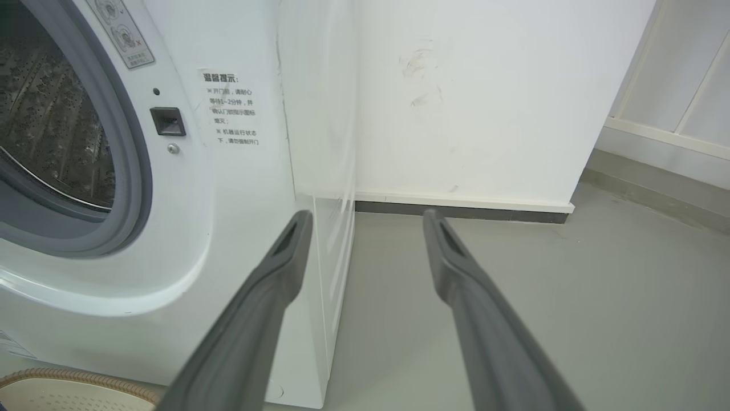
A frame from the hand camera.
[request] Less than 40 cm between the lens and the point at 71,56? (Y/N)
[reply] Y.
[request] Find the distance between the point at 594,153 and the camera. Tell me briefly.
[reply] Depth: 121.4 cm.
[request] Who's closer to the camera, the washing machine near 228,200 or the point at 570,349? Answer in a sentence.
[reply] I'd say the washing machine near 228,200.
[request] I need to know: is the point at 558,34 nearer the camera than the point at 432,387 is? (Y/N)
[reply] N.
